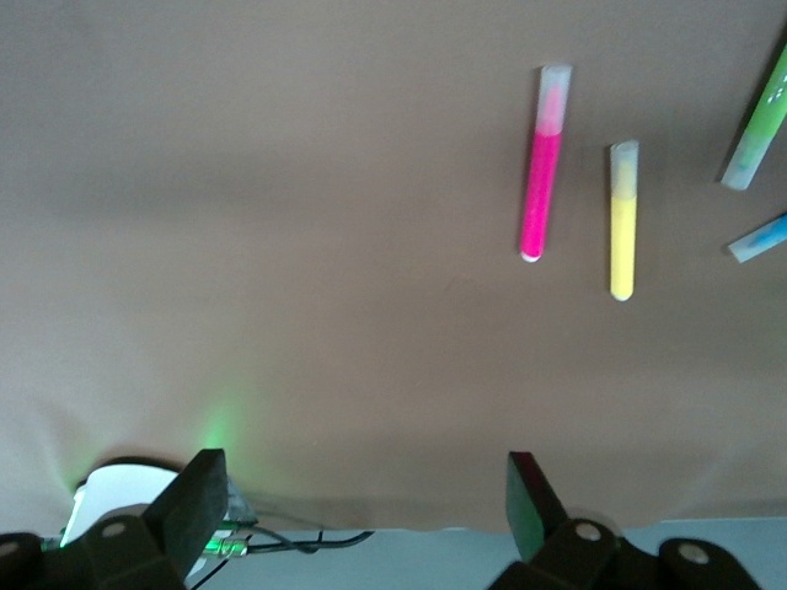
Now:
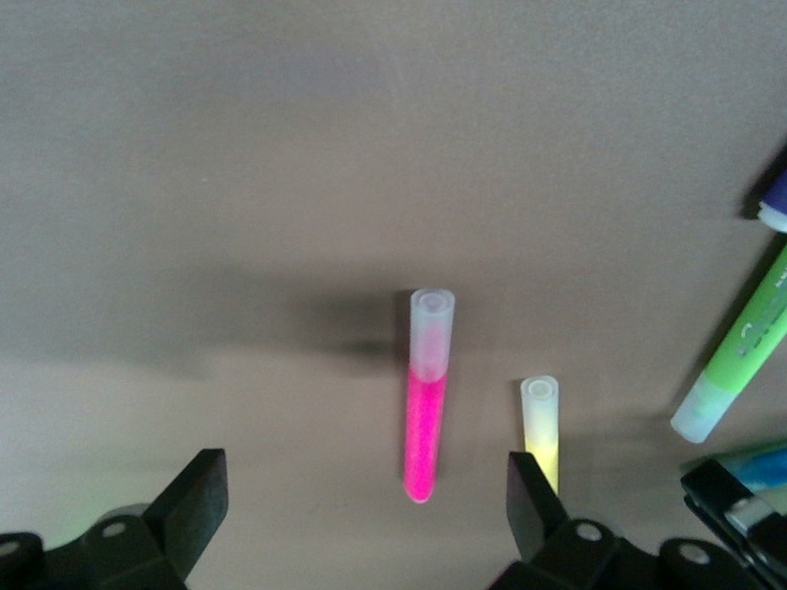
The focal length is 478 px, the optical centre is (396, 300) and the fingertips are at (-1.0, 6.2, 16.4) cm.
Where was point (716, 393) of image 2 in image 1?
[757, 142]
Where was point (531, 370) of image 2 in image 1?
[620, 136]
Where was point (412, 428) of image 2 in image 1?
[533, 185]
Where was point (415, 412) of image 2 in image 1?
[536, 168]
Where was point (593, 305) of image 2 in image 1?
[666, 74]
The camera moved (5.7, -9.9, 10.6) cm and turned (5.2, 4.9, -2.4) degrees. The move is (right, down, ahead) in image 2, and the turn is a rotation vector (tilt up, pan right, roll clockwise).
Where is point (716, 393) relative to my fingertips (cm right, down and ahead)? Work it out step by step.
Same point in image 1: (757, 142)
Lens distortion: small
Without the rotation = (757, 142) rotated by (-5.2, -4.9, 2.4) degrees = (694, 209)
Parallax in y = 209 - 393 = -184 px
Pixels from centre = 209 - 300 = -91 px
Depth = (focal length · move down - pixels from centre · move ahead) / parallax = (478 · (-9.9) - (-91) · 10.6) / (-184) = (-4732.2 - (-964.6)) / (-184) = -3767.6 / (-184) = 20.5 cm
Right of the camera ≈ 13.9 cm
Down from the camera ≈ 4.1 cm
From the fingertips = (right, down, depth) - fingertips = (13.9, 4.1, 20.5) - (-1.0, 6.2, 16.4) = (14.9, -2.1, 4.1) cm
Between the fingers? no
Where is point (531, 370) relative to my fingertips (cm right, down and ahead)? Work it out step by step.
Same point in image 1: (620, 136)
Lens distortion: small
Without the rotation = (620, 136) rotated by (-5.2, -4.9, 2.4) degrees = (572, 196)
Parallax in y = 196 - 370 = -174 px
Pixels from centre = 196 - 300 = -104 px
Depth = (focal length · move down - pixels from centre · move ahead) / parallax = (478 · (-9.9) - (-104) · 10.6) / (-174) = (-4732.2 - (-1102.4)) / (-174) = -3629.8 / (-174) = 20.9 cm
Right of the camera = (x - centre x) · depth / focal length = (531 - 396) · 20.9 / 478 = 5.9 cm
Down from the camera = (y - centre y) · depth / focal length = (370 - 300) · 20.9 / 478 = 3.1 cm
From the fingertips = (right, down, depth) - fingertips = (5.9, 3.1, 20.9) - (-1.0, 6.2, 16.4) = (6.9, -3.1, 4.5) cm
Between the fingers? no
